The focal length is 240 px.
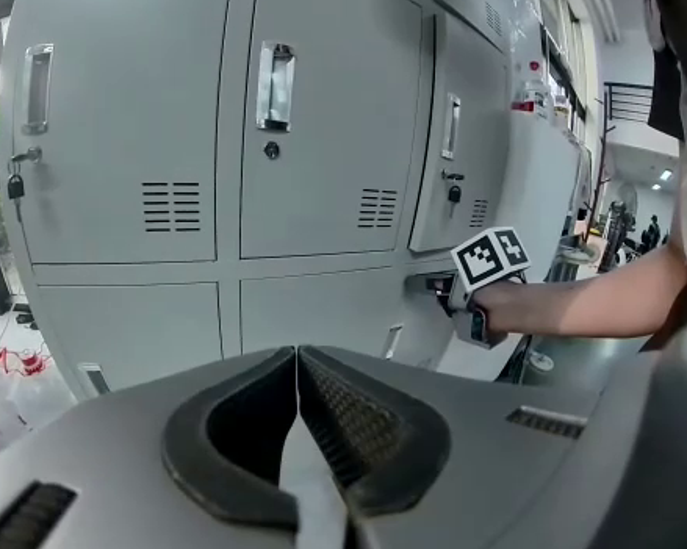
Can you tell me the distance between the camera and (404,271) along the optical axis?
46.3 cm

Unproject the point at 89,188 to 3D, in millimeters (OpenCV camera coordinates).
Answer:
(-276, -86, 156)

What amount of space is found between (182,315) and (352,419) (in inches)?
11.87

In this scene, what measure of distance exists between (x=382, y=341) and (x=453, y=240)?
261 mm

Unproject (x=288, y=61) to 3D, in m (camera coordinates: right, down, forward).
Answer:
(-0.053, -0.249, 0.205)

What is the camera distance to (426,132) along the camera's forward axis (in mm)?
351

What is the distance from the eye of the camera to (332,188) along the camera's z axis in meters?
0.31

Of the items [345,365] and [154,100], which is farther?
[154,100]

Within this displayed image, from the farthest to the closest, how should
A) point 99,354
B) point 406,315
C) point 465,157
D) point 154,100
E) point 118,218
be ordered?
point 406,315 > point 465,157 > point 99,354 > point 118,218 > point 154,100

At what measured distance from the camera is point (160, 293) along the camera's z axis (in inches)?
9.96

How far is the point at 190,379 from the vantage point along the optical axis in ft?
0.23

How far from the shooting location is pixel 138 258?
0.723ft

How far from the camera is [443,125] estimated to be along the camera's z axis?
1.114 ft

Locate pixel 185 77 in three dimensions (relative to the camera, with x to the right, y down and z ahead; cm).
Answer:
(-16.0, -20.8, 15.9)

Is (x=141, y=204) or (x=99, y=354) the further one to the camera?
(x=99, y=354)

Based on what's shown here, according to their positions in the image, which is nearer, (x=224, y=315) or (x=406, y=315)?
(x=224, y=315)

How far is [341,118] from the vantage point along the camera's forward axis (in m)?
0.27

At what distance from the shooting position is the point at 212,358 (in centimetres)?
33.8

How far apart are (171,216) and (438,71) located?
1.515 feet

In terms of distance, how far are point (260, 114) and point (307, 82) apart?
75 millimetres

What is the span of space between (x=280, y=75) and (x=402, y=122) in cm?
19.8

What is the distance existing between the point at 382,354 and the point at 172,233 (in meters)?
0.49

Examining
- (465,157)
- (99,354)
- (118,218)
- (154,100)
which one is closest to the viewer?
(154,100)
